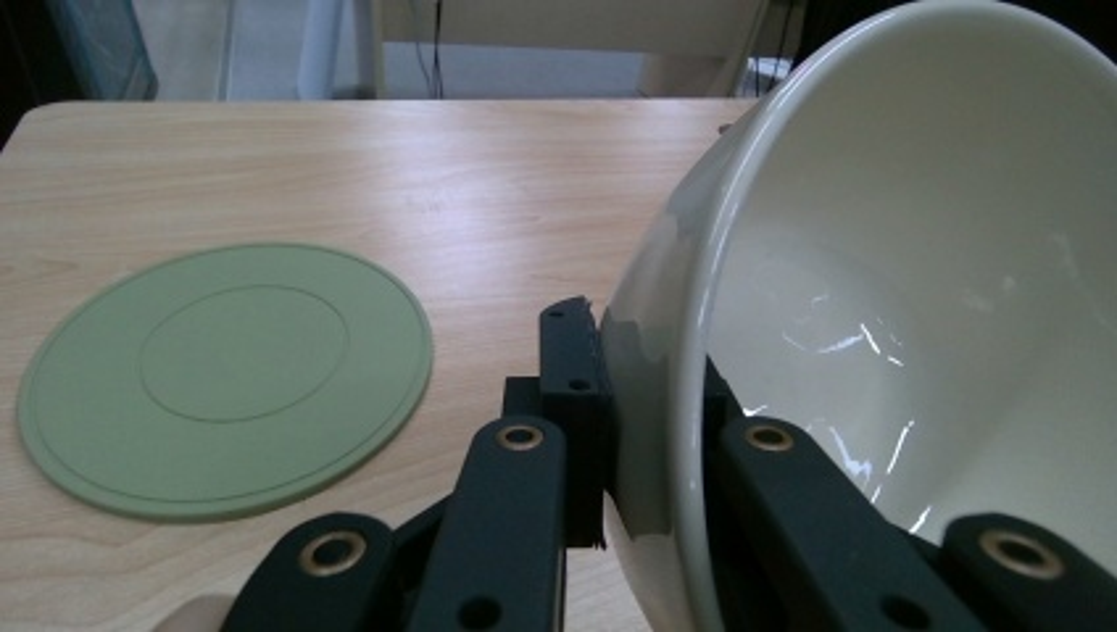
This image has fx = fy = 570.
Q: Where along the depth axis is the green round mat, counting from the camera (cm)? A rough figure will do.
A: 24
